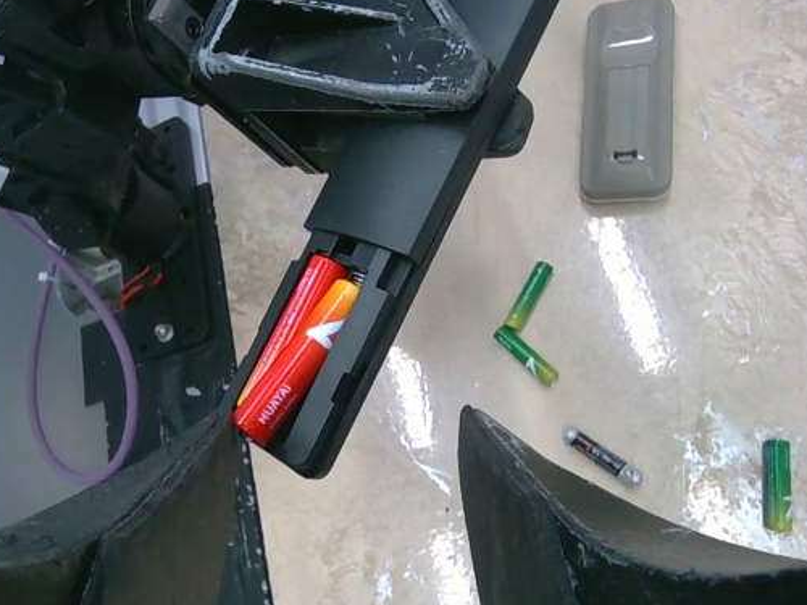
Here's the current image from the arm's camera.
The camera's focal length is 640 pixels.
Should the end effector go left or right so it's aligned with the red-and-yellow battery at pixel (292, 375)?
Left.

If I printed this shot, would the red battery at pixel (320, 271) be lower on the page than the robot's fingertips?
No.

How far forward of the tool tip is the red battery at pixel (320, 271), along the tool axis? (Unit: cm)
3.0 cm.

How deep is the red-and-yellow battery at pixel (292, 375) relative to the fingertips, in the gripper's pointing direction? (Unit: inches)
0.3 in.

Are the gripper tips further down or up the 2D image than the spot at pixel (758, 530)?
Up.

